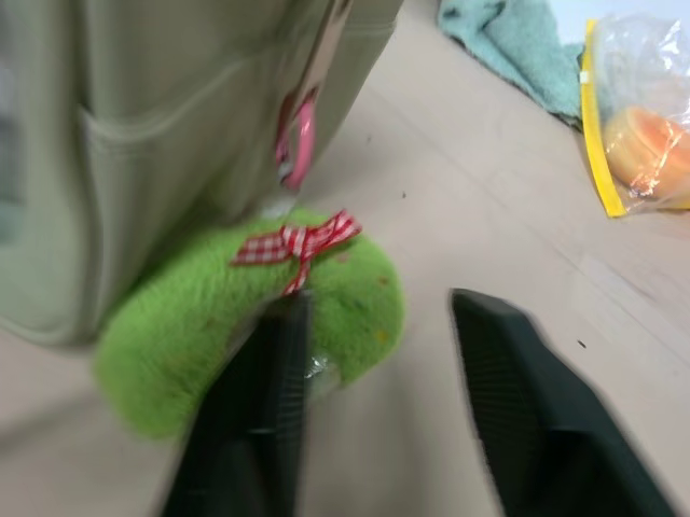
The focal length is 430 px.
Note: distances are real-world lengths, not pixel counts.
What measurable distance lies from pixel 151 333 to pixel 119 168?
3.5 centimetres

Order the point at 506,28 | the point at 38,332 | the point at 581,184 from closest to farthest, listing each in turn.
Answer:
the point at 38,332
the point at 581,184
the point at 506,28

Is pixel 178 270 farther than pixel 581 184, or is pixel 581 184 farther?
pixel 581 184

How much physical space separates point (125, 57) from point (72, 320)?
2.77 inches

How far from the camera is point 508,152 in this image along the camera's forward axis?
0.286 meters

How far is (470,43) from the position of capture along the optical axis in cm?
37.1

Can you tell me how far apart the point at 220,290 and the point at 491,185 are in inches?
7.78

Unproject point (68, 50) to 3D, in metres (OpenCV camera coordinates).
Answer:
(-0.039, -0.030, 0.061)

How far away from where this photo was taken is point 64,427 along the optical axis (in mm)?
100

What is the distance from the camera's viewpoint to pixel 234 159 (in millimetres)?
111

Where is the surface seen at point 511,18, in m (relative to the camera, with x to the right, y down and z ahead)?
(0.154, -0.217, 0.380)

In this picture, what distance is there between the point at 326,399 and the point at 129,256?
67 mm

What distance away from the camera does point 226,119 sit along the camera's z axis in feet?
0.308

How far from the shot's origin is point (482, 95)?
0.330 m

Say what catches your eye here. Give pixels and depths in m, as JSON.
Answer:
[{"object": "keychain", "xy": [233, 312], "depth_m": 0.098}]

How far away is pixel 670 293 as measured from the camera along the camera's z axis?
259mm

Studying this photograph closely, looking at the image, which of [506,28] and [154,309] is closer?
[154,309]

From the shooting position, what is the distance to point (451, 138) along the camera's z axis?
0.264m
